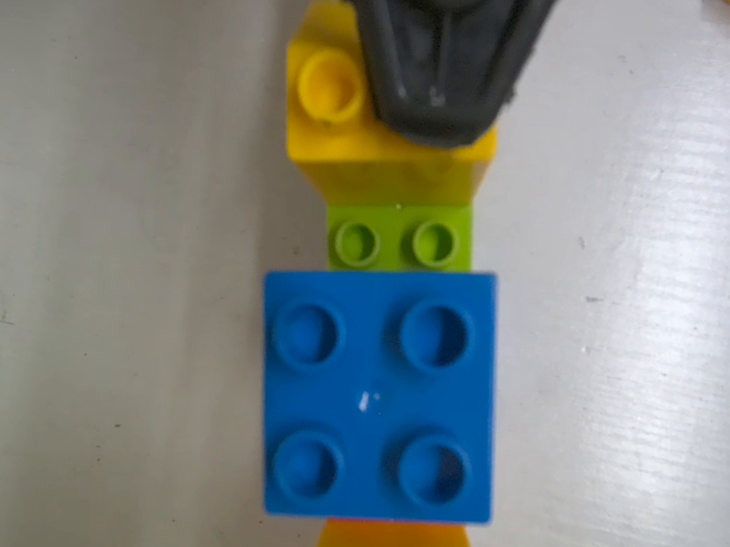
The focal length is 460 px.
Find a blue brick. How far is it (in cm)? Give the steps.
Pixel: (380, 347)
Opposite edges: (264, 394), (492, 398)
Size in the image = sqrt((492 - 264)**2 + (398 - 394)**2) = 228 px
Real size ~ 3.7 cm
Distance = focal length * real size / size in the image = 460 * 3.7 / 228 = 7.5 cm
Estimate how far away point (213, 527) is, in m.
0.162
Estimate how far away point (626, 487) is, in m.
0.152
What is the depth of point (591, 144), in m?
0.152
